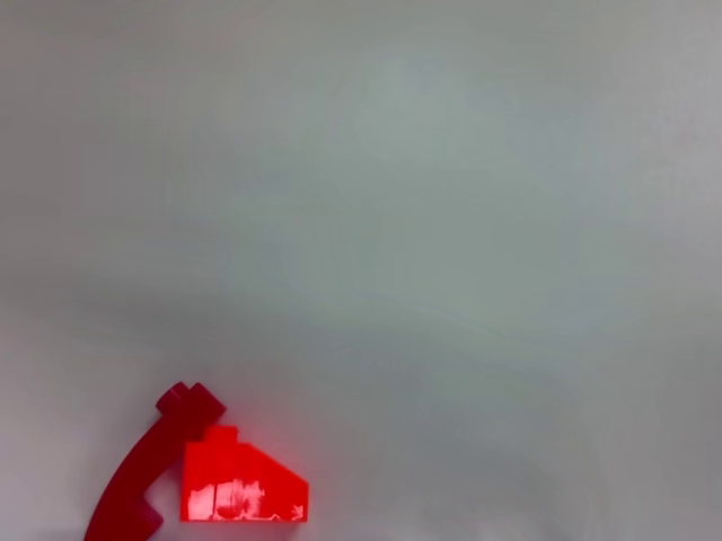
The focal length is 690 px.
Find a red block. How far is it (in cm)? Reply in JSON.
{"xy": [234, 484], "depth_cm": 17.1}
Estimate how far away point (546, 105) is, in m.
0.22
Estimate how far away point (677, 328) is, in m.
0.21
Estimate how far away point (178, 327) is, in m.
0.19
